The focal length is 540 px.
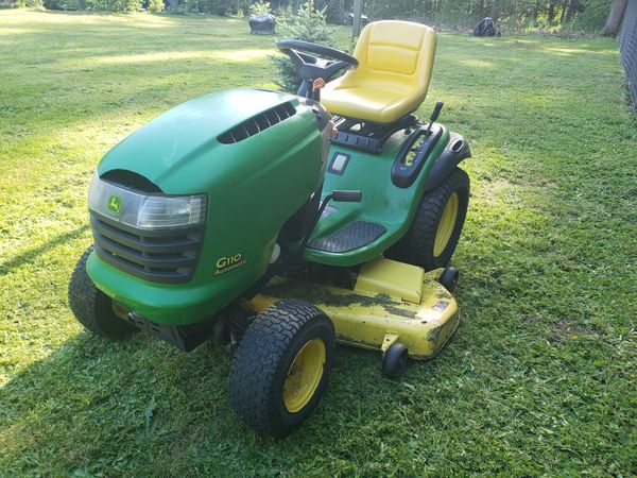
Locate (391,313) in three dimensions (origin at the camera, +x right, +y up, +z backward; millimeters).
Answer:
(314, -324, -2326)

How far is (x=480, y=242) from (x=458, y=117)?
3374 mm

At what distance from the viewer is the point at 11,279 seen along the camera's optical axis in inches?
114

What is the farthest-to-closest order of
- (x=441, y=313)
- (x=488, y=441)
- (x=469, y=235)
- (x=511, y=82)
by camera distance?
1. (x=511, y=82)
2. (x=469, y=235)
3. (x=441, y=313)
4. (x=488, y=441)

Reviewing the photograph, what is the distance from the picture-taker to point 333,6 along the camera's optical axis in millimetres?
22094

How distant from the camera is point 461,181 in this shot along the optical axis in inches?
121

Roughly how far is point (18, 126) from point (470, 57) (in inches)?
376

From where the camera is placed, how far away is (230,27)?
18281 millimetres

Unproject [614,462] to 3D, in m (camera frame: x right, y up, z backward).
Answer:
(1.05, -0.79, -1.91)

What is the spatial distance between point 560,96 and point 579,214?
4.50 m

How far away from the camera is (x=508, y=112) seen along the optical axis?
670 cm

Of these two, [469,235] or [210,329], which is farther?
[469,235]

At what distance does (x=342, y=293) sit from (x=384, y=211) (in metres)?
0.51

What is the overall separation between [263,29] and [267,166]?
15.4m

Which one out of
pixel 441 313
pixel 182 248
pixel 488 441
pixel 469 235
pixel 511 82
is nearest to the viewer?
pixel 182 248

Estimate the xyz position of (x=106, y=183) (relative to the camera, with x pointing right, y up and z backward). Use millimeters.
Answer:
(-676, 178, -1717)

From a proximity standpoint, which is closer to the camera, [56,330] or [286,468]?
[286,468]

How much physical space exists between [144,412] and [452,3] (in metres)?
23.9

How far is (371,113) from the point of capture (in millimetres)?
2715

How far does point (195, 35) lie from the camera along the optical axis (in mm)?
14812

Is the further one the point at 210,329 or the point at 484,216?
the point at 484,216

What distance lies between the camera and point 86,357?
2.35 meters

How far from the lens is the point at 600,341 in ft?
8.30
